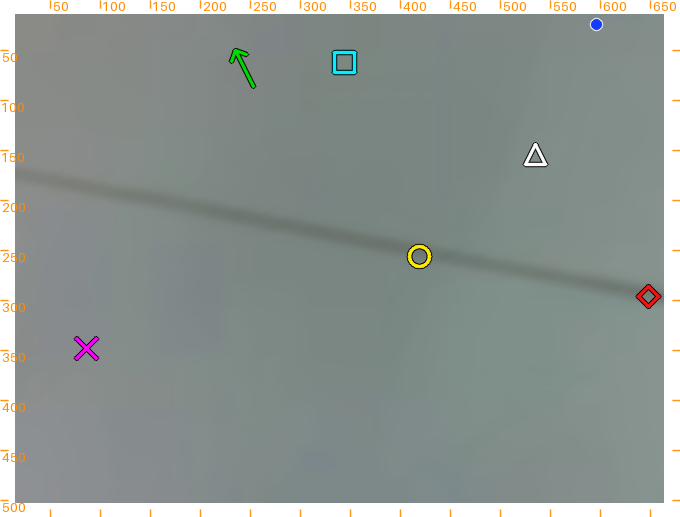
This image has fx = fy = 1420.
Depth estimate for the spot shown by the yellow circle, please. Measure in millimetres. 383 mm.
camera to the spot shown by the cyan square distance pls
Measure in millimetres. 442 mm.
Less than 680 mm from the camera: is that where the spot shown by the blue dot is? Yes.
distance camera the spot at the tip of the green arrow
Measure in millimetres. 459 mm.
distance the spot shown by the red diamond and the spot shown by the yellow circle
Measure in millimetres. 63 mm.
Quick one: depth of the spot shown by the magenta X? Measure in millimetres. 391 mm.
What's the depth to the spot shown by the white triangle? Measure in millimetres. 398 mm.
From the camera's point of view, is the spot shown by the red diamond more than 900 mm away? No.
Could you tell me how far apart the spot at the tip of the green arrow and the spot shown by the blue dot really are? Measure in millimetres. 114 mm.
